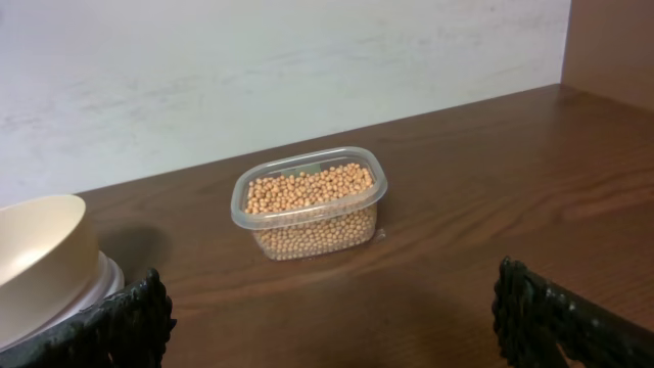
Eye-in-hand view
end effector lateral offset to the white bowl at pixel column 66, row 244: left 0.219 m
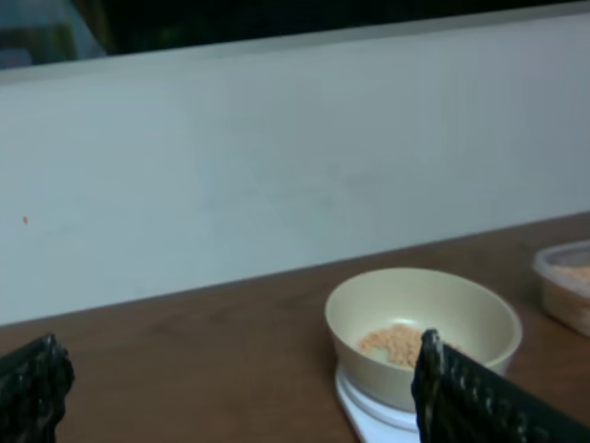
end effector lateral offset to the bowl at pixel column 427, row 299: right 0.202 m
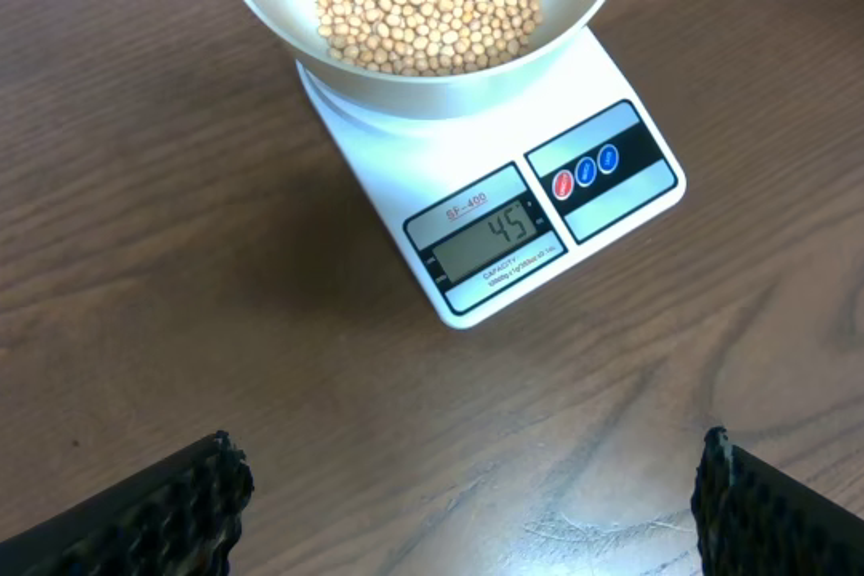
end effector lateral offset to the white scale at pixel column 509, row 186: right 0.017 m
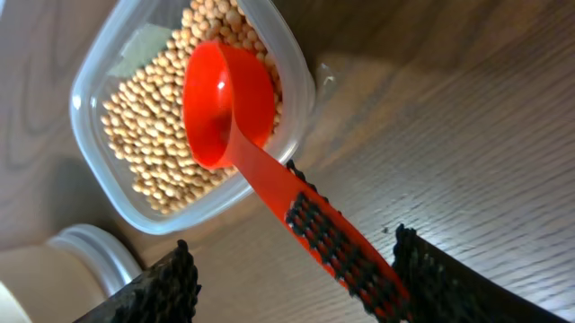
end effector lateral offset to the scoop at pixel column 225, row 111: left 0.034 m
